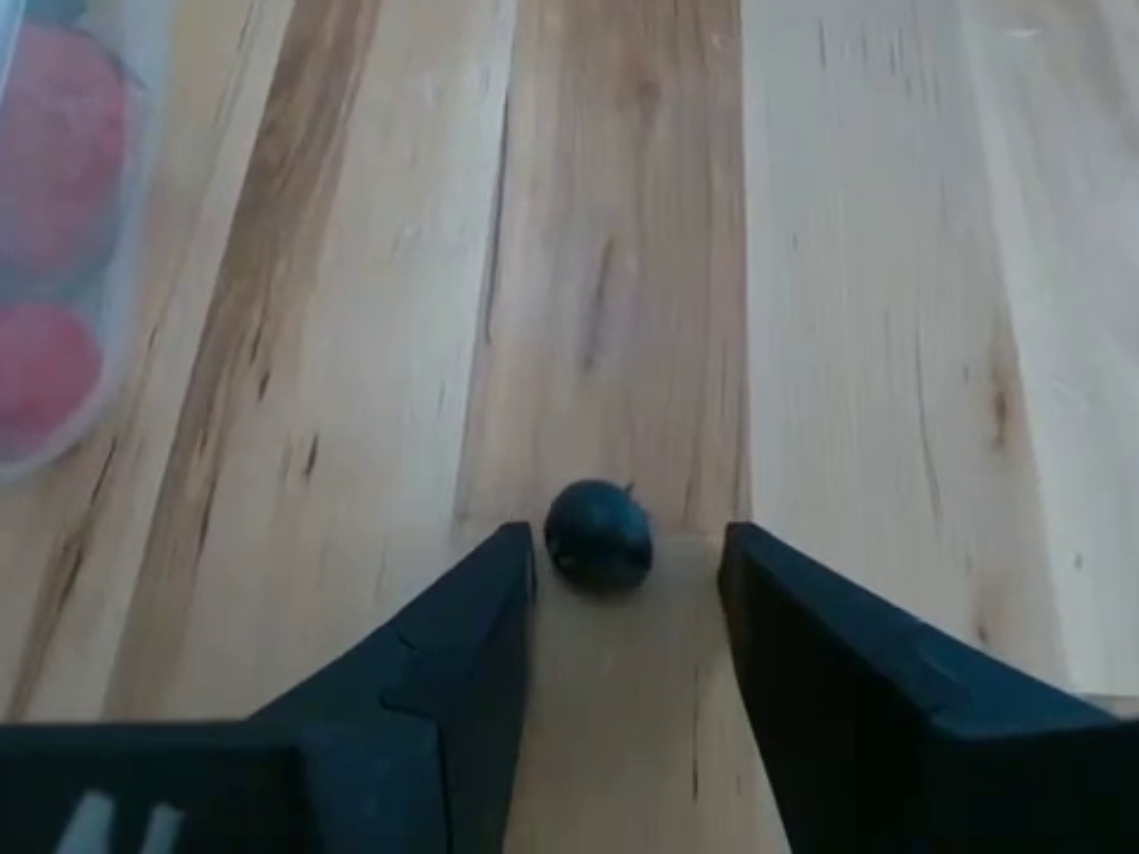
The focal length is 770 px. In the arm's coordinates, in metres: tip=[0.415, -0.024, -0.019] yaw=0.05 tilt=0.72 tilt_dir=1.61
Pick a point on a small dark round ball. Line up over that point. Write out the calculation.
Small dark round ball: pixel (601, 534)
Spot straight below the gripper: (638, 563)
Error right in the image ≈ -0.005 m
Error up in the image ≈ 0.003 m
Image right, in the arm's axes = (cos(yaw), sin(yaw)) = (cos(0.05), sin(0.05)) = (0.999, 0.050)
Image up, in the arm's axes = (-sin(yaw), cos(yaw)) = (-0.050, 0.999)
Move = error right × image right + error up × image up = -0.005 × (0.999, 0.050) + 0.003 × (-0.050, 0.999) = (-0.005, 0.003) m
New position = tip + move = (0.415, -0.024) + (-0.005, 0.003) = (0.410, -0.021) m
Distance to move = √((-0.005)² + 0.003²) = 0.006 m
Lined up before the move (within 0.02 m)? 0.006 < 0.02, so yes
